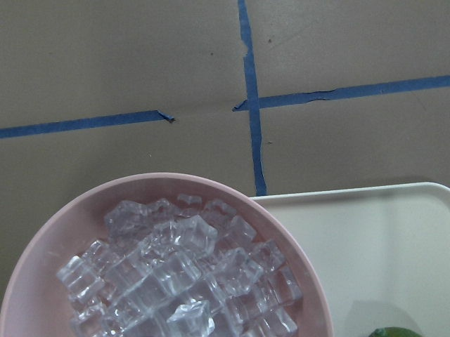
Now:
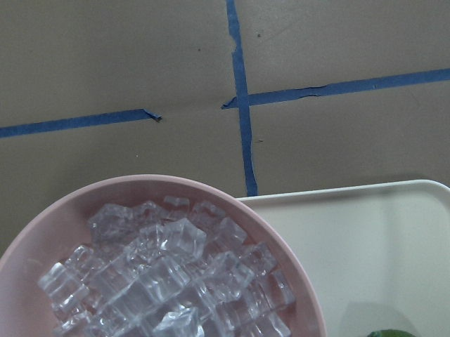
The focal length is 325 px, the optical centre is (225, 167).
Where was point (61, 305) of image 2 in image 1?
[78, 296]
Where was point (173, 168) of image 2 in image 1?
[185, 168]
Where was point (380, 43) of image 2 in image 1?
[387, 49]
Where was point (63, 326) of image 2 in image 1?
[79, 316]
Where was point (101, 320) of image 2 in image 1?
[116, 311]
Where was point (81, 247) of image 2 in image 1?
[98, 242]
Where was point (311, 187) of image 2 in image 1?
[319, 188]
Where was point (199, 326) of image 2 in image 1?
[210, 318]
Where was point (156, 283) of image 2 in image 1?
[169, 277]
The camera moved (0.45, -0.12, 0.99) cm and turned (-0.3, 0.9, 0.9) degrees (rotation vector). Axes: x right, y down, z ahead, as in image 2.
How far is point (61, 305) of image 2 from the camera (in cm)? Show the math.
Same point in image 1: (78, 296)
Lens distortion: small
Without the rotation = (78, 296) rotated by (0.3, -0.9, -0.9) degrees = (74, 297)
Parallax in x = 74 - 61 = 13 px
Pixels from centre = 74 - 225 = -151 px
Depth = (focal length * move right - pixels from centre * move ahead) / parallax = (325 * 0.45 - (-151) * 0.99) / 13 = (146.25 - (-149.49)) / 13 = 295.74 / 13 = 22.7 cm
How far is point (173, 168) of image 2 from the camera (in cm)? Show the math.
Same point in image 1: (185, 168)
Lens distortion: small
Without the rotation = (185, 168) rotated by (0.3, -0.9, -0.9) degrees = (180, 167)
Parallax in x = 180 - 173 = 7 px, too small to triangulate
Depth by eye ≈ 29.1 cm
